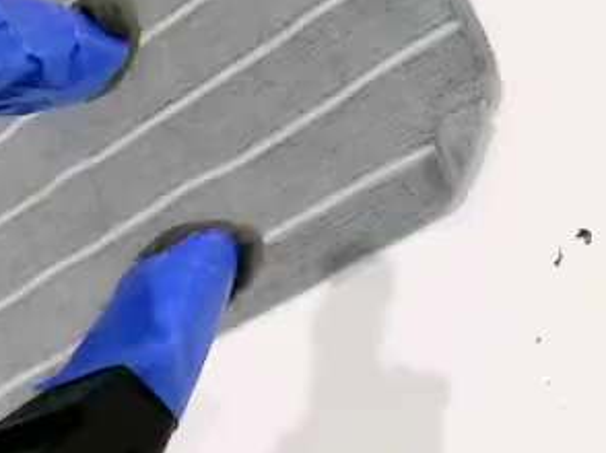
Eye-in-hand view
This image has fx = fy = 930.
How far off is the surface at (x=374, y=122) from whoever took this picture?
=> It's 24.8 cm away.
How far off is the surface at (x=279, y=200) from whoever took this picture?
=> It's 25.7 cm away.
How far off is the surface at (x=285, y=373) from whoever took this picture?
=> It's 26.1 cm away.
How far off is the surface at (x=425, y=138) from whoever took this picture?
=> It's 24.3 cm away.
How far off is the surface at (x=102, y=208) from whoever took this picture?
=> It's 27.7 cm away.
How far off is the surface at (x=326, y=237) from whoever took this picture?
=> It's 25.4 cm away.
